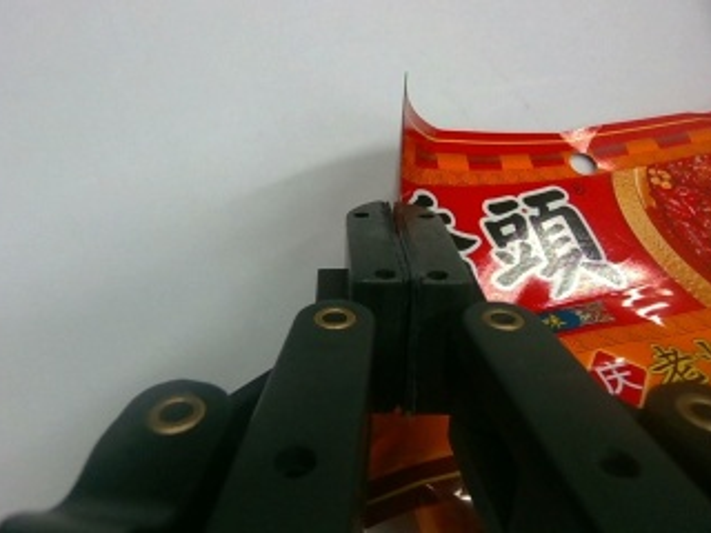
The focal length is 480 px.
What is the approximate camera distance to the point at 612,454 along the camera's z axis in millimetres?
49

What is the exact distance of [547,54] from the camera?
0.528ft

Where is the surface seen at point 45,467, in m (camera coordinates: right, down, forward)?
(-0.058, 0.038, 0.090)

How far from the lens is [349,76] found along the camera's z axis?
0.15m

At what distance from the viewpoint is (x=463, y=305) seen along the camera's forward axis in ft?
0.26

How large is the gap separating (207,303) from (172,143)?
0.05 meters

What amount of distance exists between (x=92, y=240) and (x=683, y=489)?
0.12 meters

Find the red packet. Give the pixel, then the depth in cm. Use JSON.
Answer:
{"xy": [654, 223], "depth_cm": 11.0}

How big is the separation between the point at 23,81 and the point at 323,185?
0.293ft

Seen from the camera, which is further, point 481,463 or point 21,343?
point 21,343

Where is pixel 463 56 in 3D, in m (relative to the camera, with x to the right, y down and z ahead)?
(0.035, -0.068, 0.156)

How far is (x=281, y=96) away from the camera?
5.49 inches

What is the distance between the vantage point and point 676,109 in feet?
0.51

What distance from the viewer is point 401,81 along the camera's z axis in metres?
0.15

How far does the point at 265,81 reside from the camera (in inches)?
5.58

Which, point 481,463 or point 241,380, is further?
point 241,380

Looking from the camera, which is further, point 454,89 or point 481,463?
point 454,89

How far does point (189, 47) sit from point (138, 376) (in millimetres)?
101
